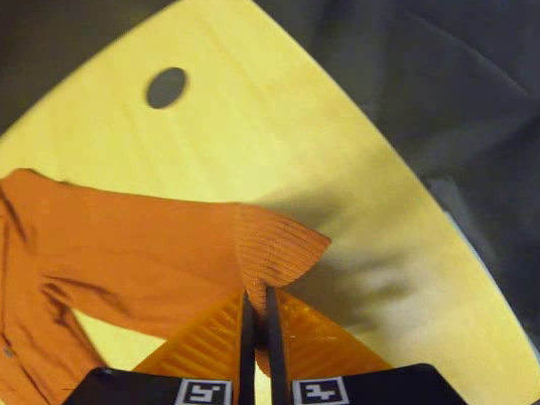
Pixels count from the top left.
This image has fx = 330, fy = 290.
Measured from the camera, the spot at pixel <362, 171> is 269 millimetres away.
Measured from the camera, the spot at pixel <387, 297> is 242 millimetres away.
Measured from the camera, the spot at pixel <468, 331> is 217 millimetres away.
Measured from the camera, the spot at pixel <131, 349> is 283 millimetres away.
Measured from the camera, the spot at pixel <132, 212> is 307 millimetres away.
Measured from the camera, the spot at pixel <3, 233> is 333 millimetres away.
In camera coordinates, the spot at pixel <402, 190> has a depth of 257 millimetres.
